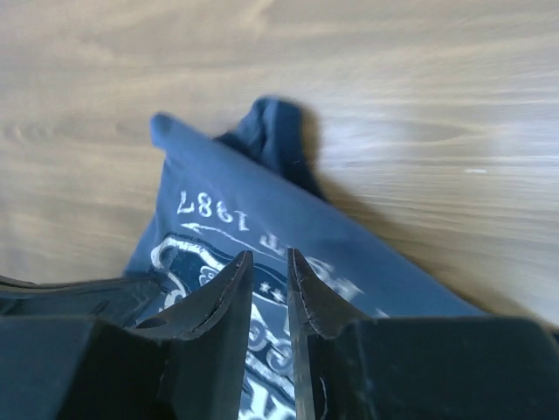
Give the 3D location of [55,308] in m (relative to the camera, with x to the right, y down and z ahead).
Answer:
(-0.139, 0.059, 0.210)

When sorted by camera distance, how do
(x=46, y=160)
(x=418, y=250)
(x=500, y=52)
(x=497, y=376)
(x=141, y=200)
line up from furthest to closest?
(x=46, y=160), (x=141, y=200), (x=418, y=250), (x=500, y=52), (x=497, y=376)

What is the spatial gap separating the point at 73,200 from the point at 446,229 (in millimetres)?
333

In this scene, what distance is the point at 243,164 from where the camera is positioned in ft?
0.629

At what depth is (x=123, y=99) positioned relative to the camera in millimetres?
281

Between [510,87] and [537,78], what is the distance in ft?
0.034

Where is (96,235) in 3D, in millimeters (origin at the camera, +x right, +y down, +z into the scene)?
(-178, 22, 330)

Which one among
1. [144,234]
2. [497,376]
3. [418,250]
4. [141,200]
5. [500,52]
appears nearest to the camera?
[497,376]

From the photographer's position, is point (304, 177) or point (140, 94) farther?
point (140, 94)

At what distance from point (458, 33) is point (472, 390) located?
0.594ft

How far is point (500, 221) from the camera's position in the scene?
16.8 cm

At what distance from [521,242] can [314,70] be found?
0.141 meters

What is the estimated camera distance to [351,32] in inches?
7.36

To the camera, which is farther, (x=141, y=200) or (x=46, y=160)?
(x=46, y=160)

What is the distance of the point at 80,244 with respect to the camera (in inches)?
13.60

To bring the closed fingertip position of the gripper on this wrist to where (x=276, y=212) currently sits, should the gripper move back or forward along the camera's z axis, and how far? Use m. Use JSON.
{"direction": "forward", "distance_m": 0.032}

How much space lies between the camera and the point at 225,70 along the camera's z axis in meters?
0.229

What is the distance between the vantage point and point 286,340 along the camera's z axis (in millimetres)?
203

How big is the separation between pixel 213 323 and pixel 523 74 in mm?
170

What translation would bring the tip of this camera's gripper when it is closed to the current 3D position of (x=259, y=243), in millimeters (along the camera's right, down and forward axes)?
(-7, -2, 47)

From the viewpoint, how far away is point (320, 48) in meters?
0.196

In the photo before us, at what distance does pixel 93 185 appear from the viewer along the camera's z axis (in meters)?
0.319

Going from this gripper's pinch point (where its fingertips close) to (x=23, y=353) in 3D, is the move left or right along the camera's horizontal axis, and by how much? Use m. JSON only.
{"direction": "left", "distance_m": 0.019}

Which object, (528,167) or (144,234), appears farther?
(144,234)

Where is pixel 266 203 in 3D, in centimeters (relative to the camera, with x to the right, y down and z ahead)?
(-0.8, -0.5, 18.3)

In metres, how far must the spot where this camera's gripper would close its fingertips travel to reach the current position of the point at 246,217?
0.053

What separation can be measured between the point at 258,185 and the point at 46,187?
0.292m
